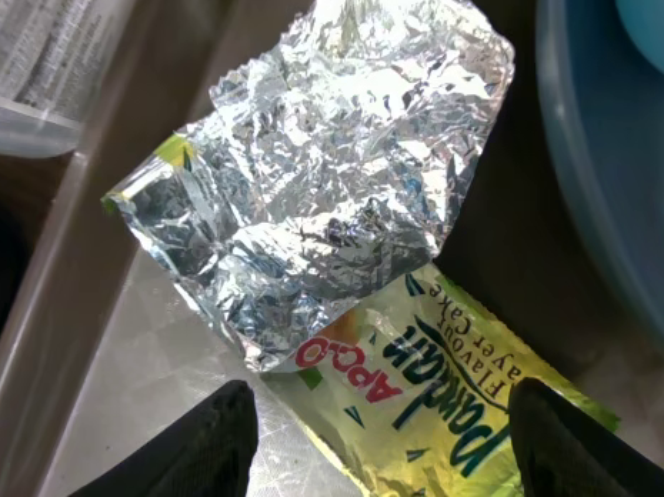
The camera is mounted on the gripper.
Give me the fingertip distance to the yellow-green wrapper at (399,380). The yellow-green wrapper at (399,380) is 1.4 centimetres away.
